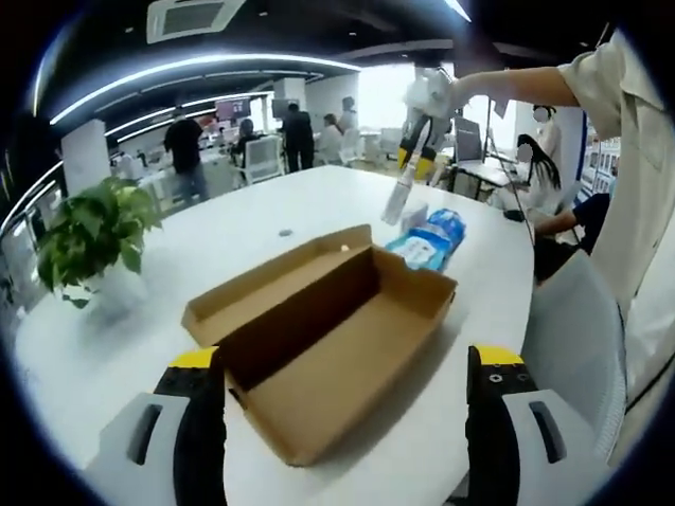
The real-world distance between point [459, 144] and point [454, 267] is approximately 73 cm.
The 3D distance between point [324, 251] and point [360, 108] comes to 581 cm.
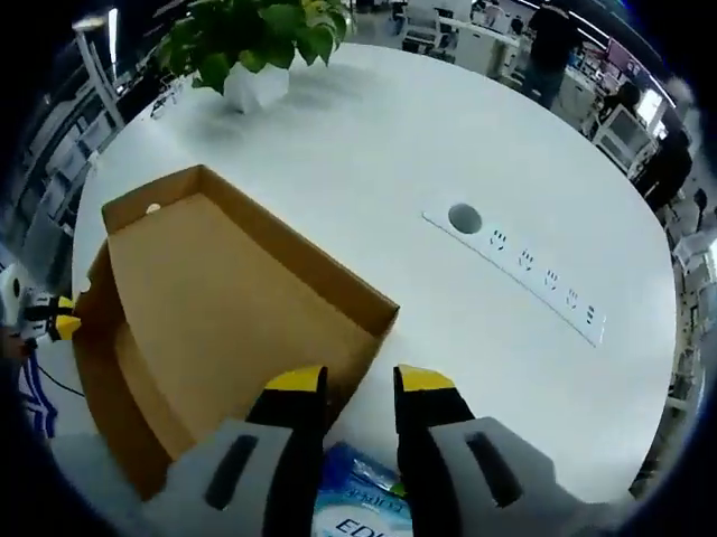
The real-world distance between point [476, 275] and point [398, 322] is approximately 9 cm.
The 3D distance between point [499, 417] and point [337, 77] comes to 66 cm.
